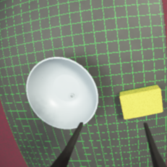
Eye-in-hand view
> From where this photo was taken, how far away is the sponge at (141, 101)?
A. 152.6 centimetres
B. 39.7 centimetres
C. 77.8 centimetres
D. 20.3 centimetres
B.
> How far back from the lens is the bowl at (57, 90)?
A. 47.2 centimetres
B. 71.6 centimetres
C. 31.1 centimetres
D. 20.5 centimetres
A.
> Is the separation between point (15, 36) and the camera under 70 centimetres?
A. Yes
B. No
A.
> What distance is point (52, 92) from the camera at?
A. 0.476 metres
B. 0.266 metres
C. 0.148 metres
A.
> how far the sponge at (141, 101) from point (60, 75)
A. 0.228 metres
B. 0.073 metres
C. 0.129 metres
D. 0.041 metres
A.
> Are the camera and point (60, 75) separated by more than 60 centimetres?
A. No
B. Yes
A.
